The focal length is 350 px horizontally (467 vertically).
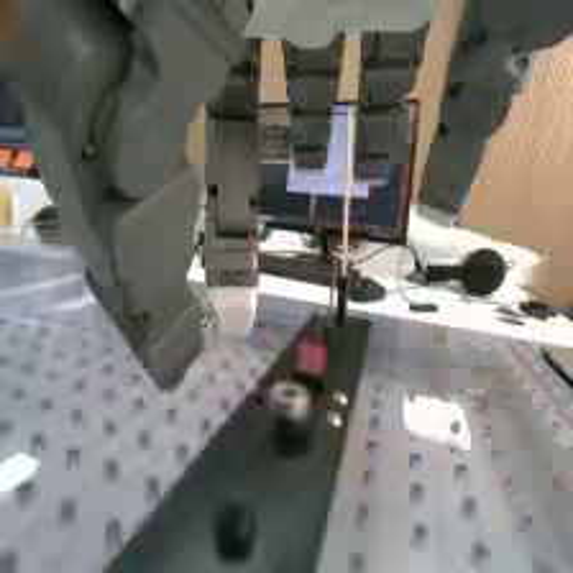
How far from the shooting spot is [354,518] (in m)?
0.160

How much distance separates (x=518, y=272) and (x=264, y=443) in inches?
42.03

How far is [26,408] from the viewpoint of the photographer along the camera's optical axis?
0.694ft

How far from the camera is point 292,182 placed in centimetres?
115.2

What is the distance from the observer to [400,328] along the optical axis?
401mm

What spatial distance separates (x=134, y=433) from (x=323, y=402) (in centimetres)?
11.6

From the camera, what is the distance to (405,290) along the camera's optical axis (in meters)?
0.920

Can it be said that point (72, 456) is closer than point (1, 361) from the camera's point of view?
Yes

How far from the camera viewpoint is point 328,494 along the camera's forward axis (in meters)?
0.163

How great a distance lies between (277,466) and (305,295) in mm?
629

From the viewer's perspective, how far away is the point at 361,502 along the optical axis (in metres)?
0.168

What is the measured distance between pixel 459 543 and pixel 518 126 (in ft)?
8.607

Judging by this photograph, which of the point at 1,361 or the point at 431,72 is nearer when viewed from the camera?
the point at 1,361

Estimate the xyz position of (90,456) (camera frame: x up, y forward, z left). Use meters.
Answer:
(-0.067, 0.179, 0.103)

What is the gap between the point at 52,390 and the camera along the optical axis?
0.758 ft

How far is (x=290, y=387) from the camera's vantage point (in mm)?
210

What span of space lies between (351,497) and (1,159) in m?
1.634

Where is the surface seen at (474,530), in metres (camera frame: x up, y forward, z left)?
(-0.085, 0.159, -0.084)

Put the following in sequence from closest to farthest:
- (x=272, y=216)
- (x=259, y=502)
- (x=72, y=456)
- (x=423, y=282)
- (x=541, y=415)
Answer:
(x=259, y=502) → (x=72, y=456) → (x=541, y=415) → (x=423, y=282) → (x=272, y=216)

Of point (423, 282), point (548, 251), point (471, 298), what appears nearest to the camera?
point (471, 298)

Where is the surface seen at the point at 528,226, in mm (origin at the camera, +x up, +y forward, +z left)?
(289, 2261, -1548)

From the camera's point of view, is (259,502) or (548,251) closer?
(259,502)

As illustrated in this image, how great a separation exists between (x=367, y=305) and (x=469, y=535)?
627 millimetres
